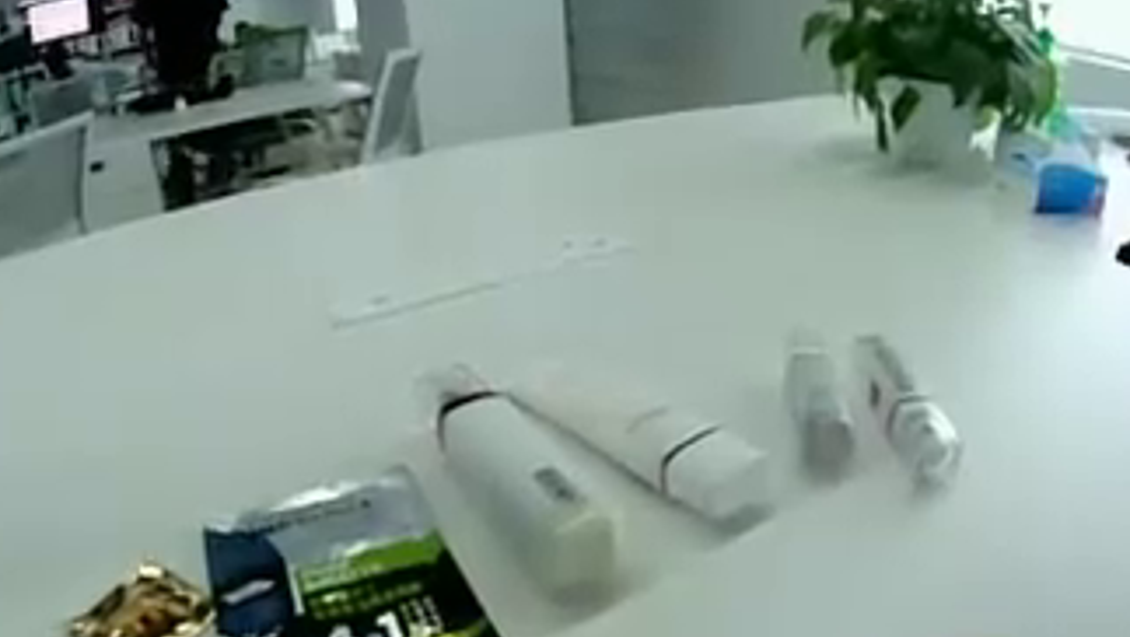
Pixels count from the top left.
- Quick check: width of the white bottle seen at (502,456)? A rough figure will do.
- 4 cm.
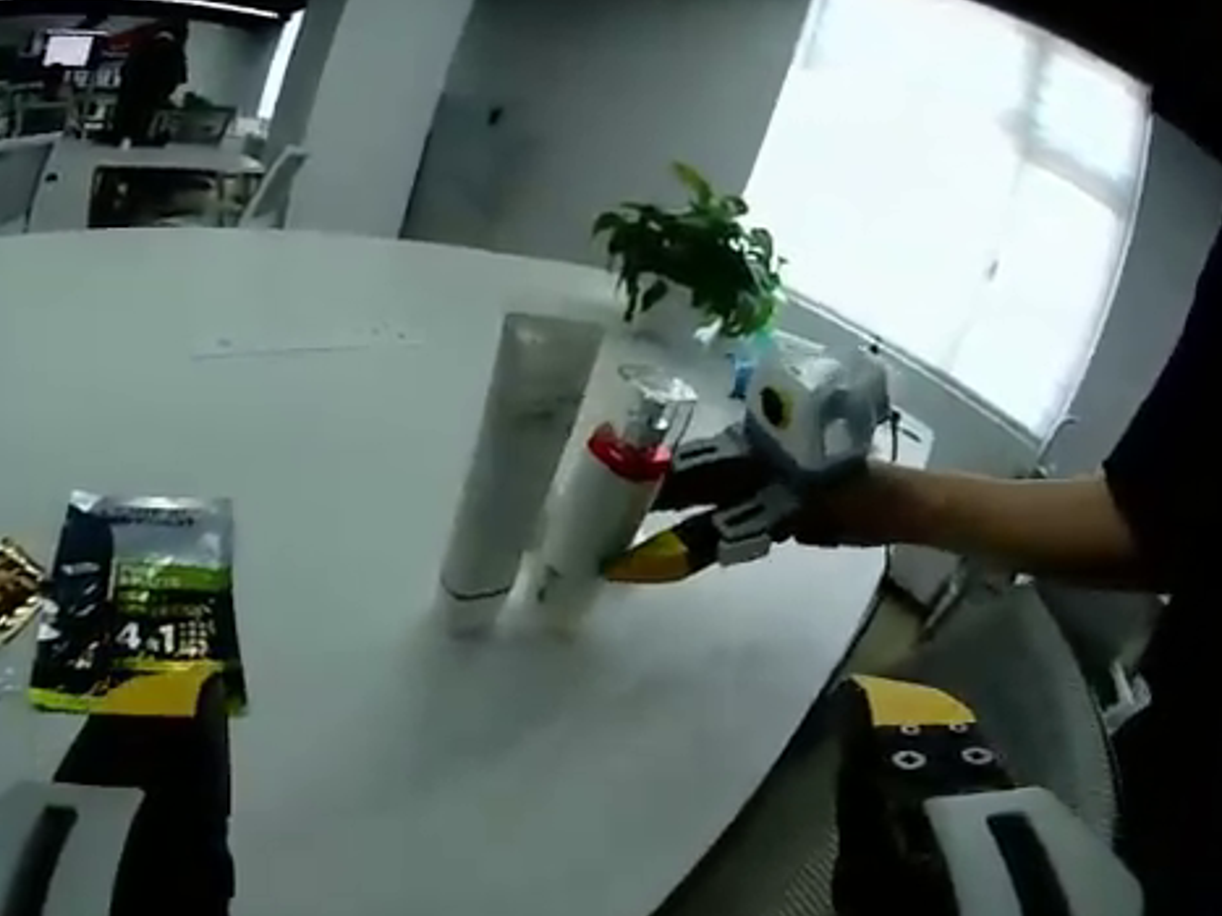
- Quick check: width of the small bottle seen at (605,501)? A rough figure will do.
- 4 cm.
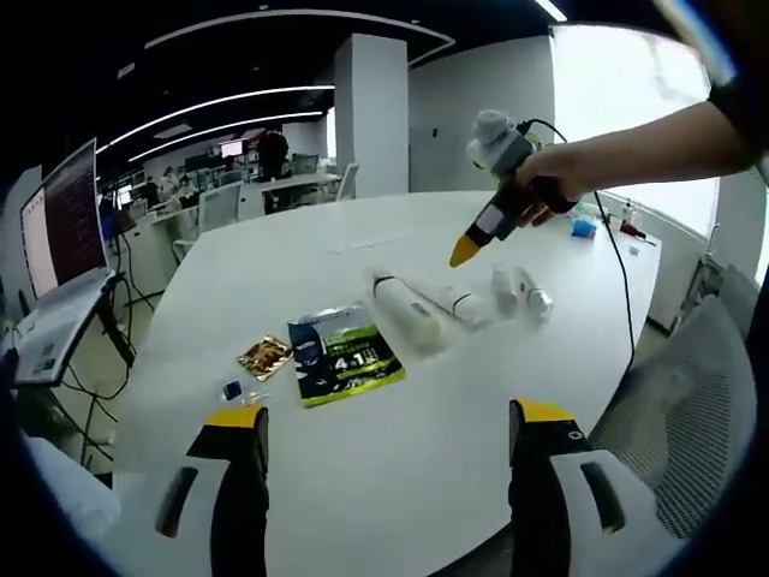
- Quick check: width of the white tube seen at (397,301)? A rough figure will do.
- 4 cm.
